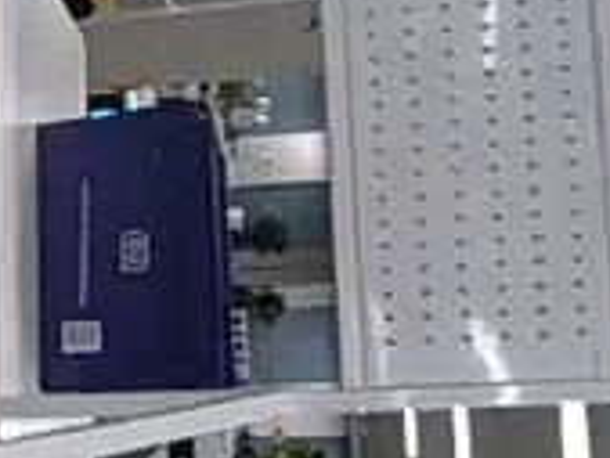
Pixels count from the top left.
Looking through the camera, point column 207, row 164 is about 136.1cm away.
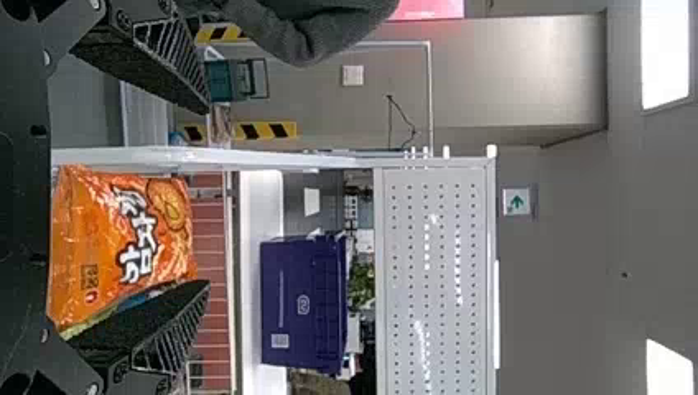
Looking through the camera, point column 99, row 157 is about 39.1cm away.
